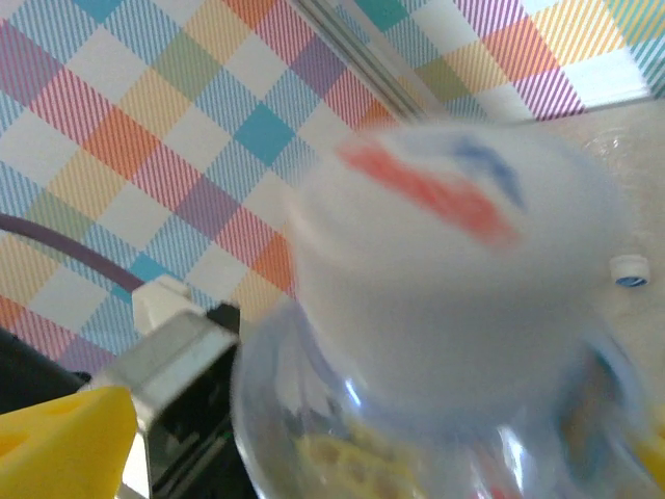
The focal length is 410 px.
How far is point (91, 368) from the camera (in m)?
0.70
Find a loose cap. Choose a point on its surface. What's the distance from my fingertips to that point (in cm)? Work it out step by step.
Where the fingertips would meet: pixel (334, 405), depth ≈ 9.3 cm
Loose cap: pixel (630, 272), depth ≈ 37.1 cm
Ahead = object depth - fingertip depth = 37.1 - 9.3 = 27.8 cm
Right of the fingertips ≈ 27.6 cm
Down from the fingertips ≈ -1.5 cm
Total distance = sqrt(ahead^2 + right^2 + down^2) = sqrt(27.8^2 + 27.6^2 + (-1.5)^2) = 39.2 cm
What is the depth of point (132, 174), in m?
0.69
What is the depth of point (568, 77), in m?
0.57
